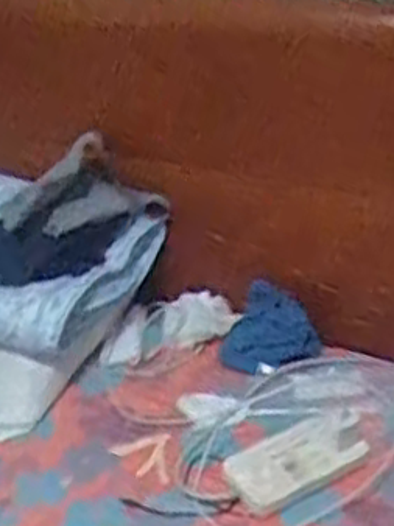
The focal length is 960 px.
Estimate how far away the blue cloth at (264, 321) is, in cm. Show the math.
Edges: (219, 346), (322, 345)
Actual size ≈ 15.6 cm
Apparent size = √((322 - 219)² + (346 - 345)²) = 103 px
Depth = focal length · actual size / apparent size = 960 · 15.6 / 103 = 145.4 cm
